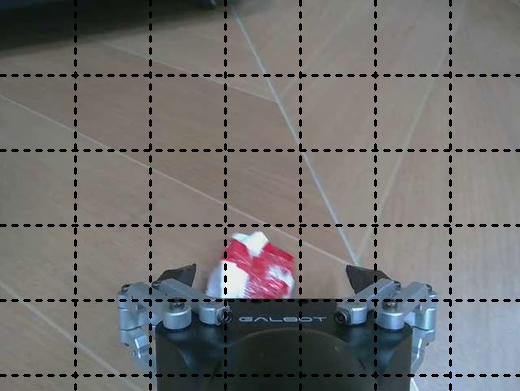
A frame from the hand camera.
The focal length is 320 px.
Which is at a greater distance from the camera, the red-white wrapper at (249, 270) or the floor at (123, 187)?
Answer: floor
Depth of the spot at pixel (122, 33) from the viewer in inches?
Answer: 17.4
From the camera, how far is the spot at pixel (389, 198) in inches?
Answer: 10.8
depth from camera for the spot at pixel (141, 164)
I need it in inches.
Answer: 11.9
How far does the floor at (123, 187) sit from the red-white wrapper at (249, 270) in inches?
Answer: 5.9
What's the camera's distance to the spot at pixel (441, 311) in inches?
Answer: 8.6
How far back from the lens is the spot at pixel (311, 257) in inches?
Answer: 9.6
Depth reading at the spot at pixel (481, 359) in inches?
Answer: 8.0
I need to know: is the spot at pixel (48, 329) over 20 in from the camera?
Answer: No.
